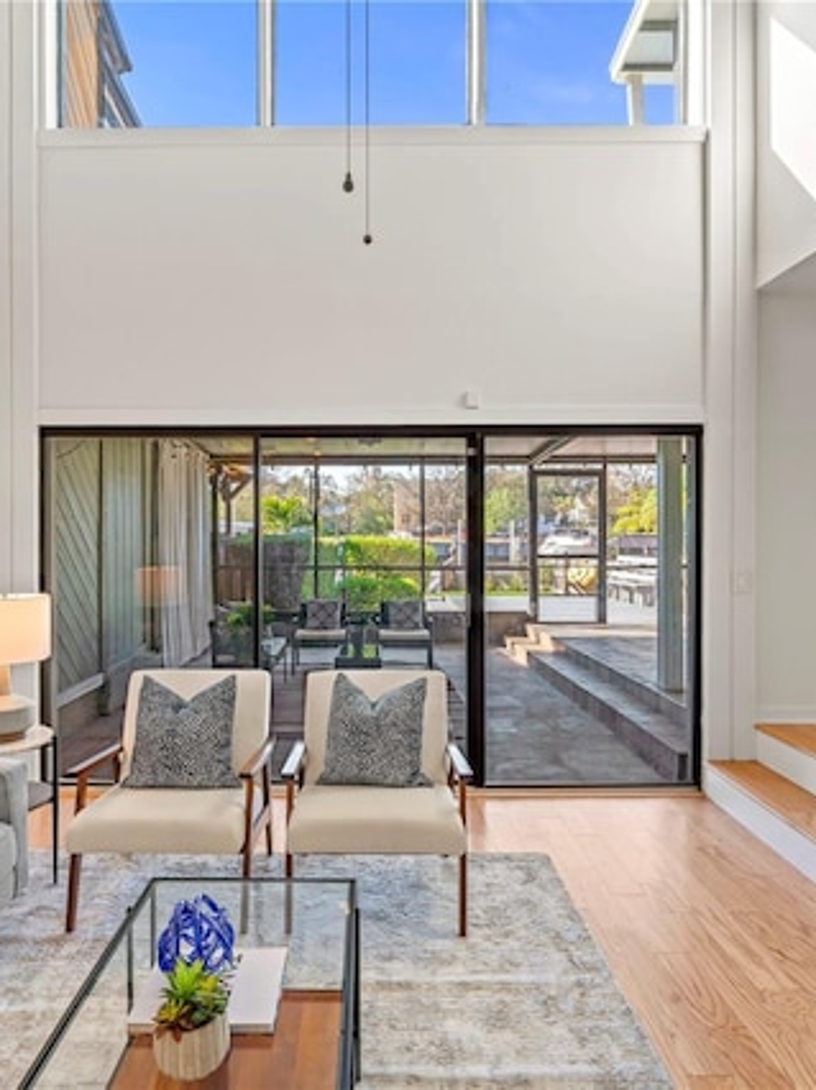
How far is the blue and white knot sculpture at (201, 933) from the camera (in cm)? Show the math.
Opposite edges: (158, 938), (236, 938)
True size ≈ 18.2 cm
Apparent size = 236 - 158 = 78 px
Focal length ≈ 800 px
Depth = focal length · true size / apparent size = 800 · 18.2 / 78 = 186.7 cm
